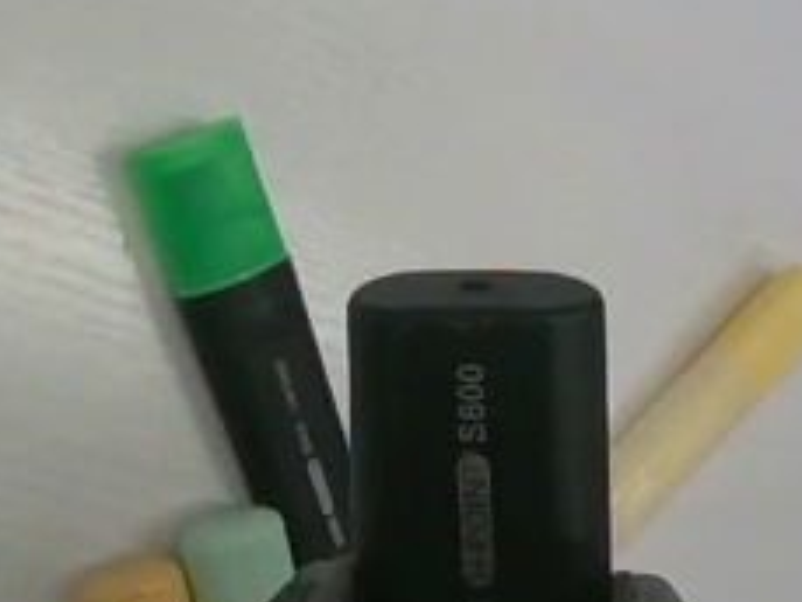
depth to the green cap @ [201, 201] (cm)	29
